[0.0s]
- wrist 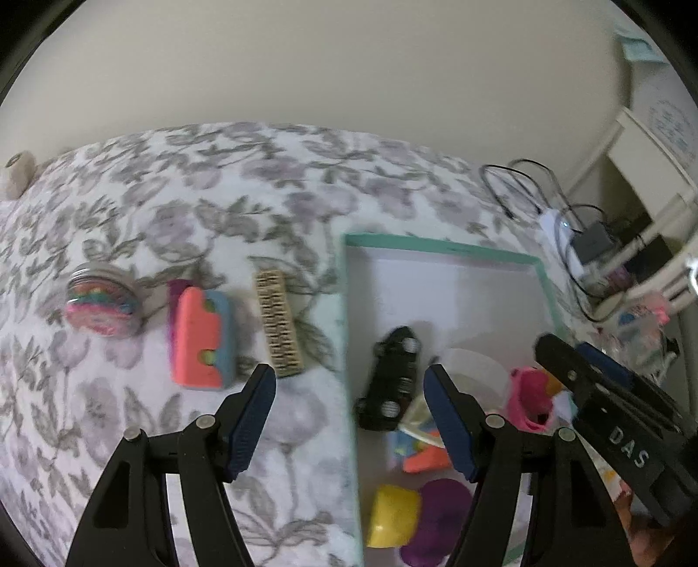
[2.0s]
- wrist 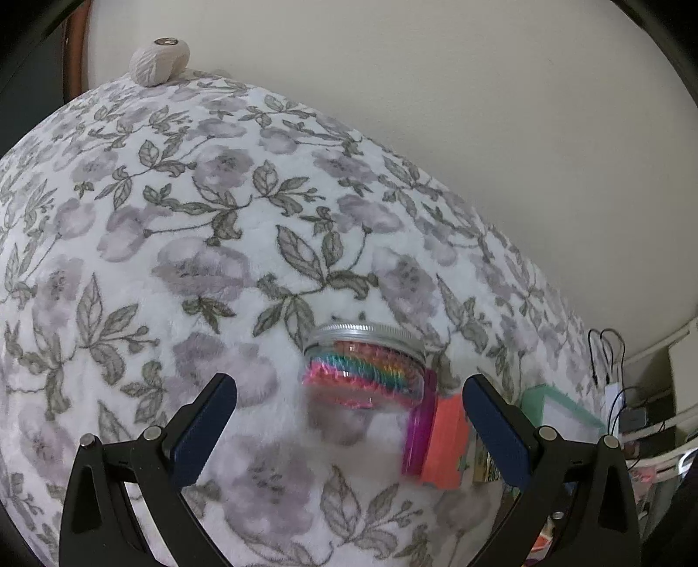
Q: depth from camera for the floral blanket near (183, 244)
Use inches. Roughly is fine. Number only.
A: 7
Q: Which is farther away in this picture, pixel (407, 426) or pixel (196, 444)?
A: pixel (407, 426)
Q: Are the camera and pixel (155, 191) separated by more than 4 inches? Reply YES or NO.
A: YES
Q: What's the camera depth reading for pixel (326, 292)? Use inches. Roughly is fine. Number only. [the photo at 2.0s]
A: 8
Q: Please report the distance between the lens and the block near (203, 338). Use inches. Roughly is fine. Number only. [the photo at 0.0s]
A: 6
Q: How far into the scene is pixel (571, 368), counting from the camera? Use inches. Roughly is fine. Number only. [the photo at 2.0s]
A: 11
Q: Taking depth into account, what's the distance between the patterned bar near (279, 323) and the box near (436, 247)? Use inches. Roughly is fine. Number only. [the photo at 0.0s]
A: 6
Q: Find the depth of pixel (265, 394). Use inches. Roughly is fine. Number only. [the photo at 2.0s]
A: 6
